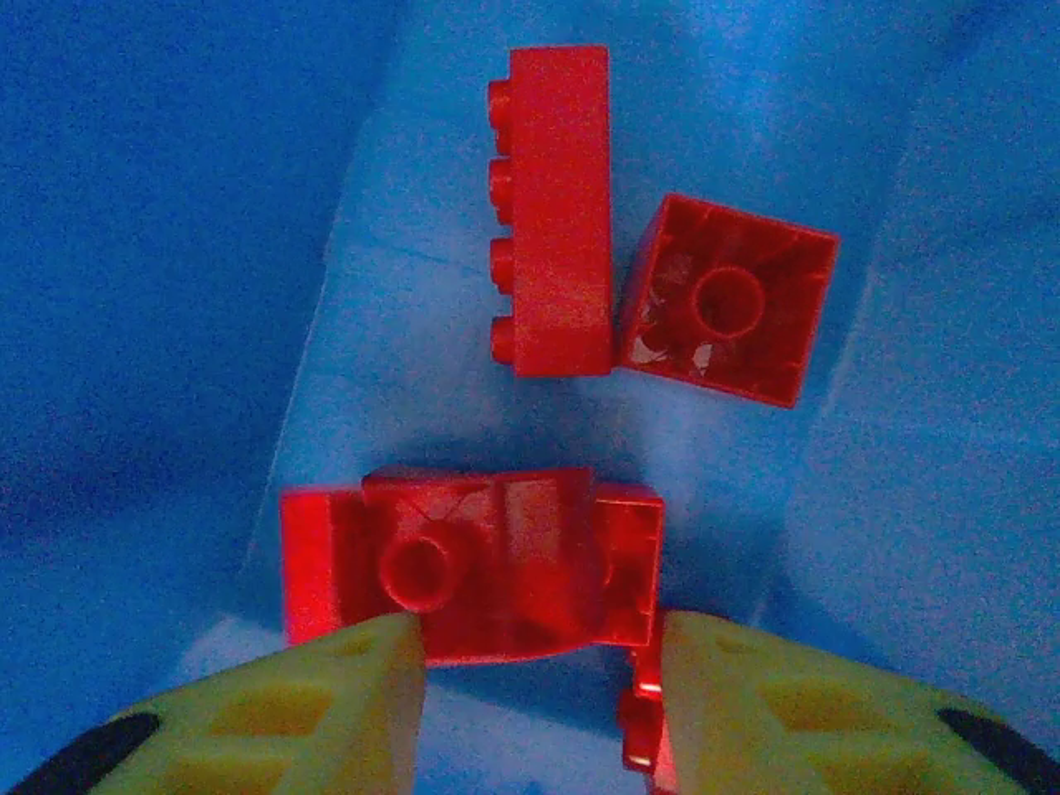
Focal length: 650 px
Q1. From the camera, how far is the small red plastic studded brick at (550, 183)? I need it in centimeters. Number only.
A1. 12.6

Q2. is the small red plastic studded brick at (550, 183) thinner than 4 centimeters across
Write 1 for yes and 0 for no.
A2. 1

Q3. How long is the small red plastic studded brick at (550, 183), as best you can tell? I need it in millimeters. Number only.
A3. 63

